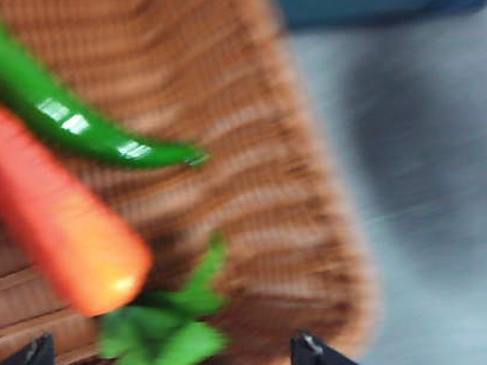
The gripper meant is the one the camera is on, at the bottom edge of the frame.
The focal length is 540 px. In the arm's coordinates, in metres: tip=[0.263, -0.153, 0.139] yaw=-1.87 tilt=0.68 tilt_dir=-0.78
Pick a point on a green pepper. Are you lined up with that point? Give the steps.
Green pepper: at (13, 76)
Spot straight below the gripper: (80, 361)
Gap right in the image ≈ -0.039 m
Gap up in the image ≈ 0.119 m
Image right, in the arm's axes = (cos(yaw), sin(yaw)) = (cos(-1.87), sin(-1.87)) = (-0.295, -0.956)
Image up, in the arm's axes = (-sin(yaw), cos(yaw)) = (0.956, -0.295)
Move = gap right × image right + gap up × image up = -0.039 × (-0.295, -0.956) + 0.119 × (0.956, -0.295) = (0.125, 0.002) m
Goal = tip + move = (0.263, -0.153) + (0.125, 0.002) = (0.388, -0.151) m
Length of the move = √(0.125² + 0.002²) = 0.125 m
Lined up (within 0.02 m)? 0.125 ≥ 0.02, so no
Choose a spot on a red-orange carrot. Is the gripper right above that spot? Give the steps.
Red-orange carrot: at (18, 184)
Spot straight below the gripper: (80, 361)
Gap right in the image ≈ -0.034 m
Gap up in the image ≈ 0.069 m
Image right, in the arm's axes = (cos(yaw), sin(yaw)) = (cos(-1.87), sin(-1.87)) = (-0.295, -0.956)
Image up, in the arm's axes = (-sin(yaw), cos(yaw)) = (0.956, -0.295)
Move = gap right × image right + gap up × image up = -0.034 × (-0.295, -0.956) + 0.069 × (0.956, -0.295) = (0.076, 0.012) m
Goal = tip + move = (0.263, -0.153) + (0.076, 0.012) = (0.339, -0.141) m
Length of the move = √(0.076² + 0.012²) = 0.077 m
Lined up (within 0.02 m)? 0.077 ≥ 0.02, so no
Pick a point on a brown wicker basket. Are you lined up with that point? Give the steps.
Brown wicker basket: at (284, 230)
Spot straight below the gripper: (80, 361)
Gap right in the image ≈ 0.090 m
Gap up in the image ≈ 0.061 m
Image right, in the arm's axes = (cos(yaw), sin(yaw)) = (cos(-1.87), sin(-1.87)) = (-0.295, -0.956)
Image up, in the arm's axes = (-sin(yaw), cos(yaw)) = (0.956, -0.295)
Move = gap right × image right + gap up × image up = 0.090 × (-0.295, -0.956) + 0.061 × (0.956, -0.295) = (0.032, -0.104) m
Goal = tip + move = (0.263, -0.153) + (0.032, -0.104) = (0.295, -0.257) m
Length of the move = √(0.032² + (-0.104)²) = 0.109 m
Lined up (within 0.02 m)? 0.109 ≥ 0.02, so no
